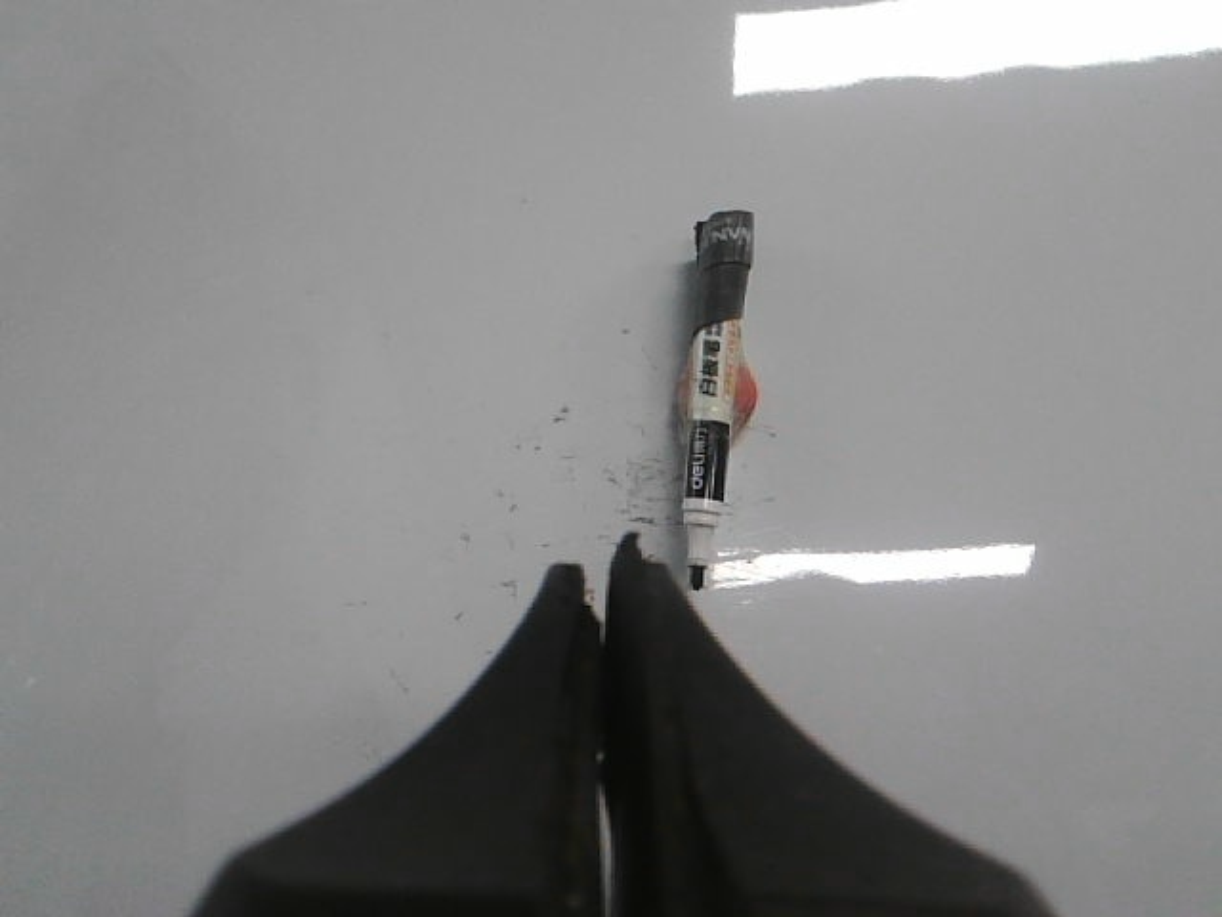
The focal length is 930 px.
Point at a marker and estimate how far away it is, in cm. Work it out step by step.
Location: (718, 383)
Endpoints: (717, 213), (717, 520)
Size in pixels = 520 - 213 = 307 px
True size: about 11.2 cm
Distance from the camera = focal length * true size / size in pixels = 930 * 11.2 / 307 = 33.9 cm
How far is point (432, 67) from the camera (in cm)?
39.3
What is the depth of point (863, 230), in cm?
37.2
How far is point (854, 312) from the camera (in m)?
0.36
